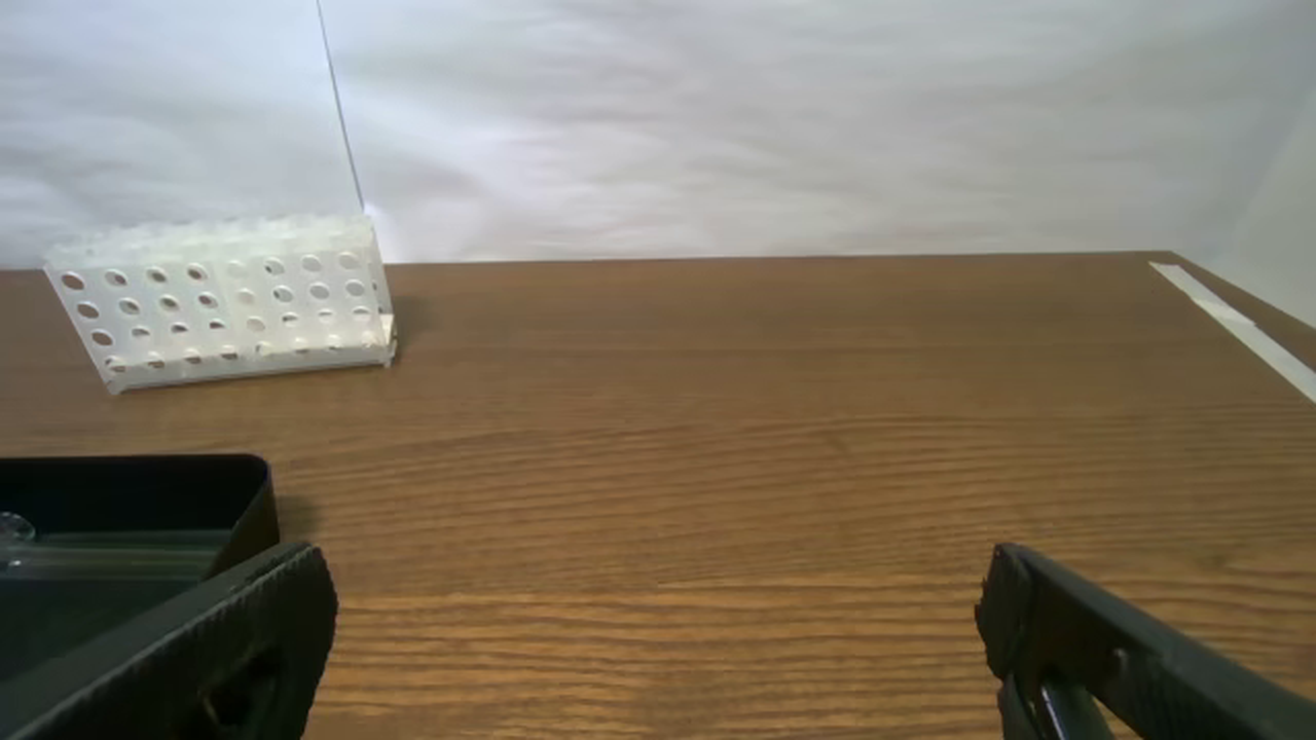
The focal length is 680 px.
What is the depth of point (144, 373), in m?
0.442
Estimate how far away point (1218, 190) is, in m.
0.632
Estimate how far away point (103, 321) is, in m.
0.420
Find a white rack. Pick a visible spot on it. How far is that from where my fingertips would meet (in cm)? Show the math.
Where the fingertips would meet: at (656, 583), depth ≈ 9.9 cm
White rack: at (202, 301), depth ≈ 42.7 cm
Forward = object depth − fingertip depth = 42.7 − 9.9 = 32.8 cm
Right of the fingertips ≈ -28.9 cm
Down from the fingertips ≈ -7.9 cm
Straight-line distance = √(forward² + right² + down²) = √(32.8² + (-28.9)² + (-7.9)²) = 44.4 cm
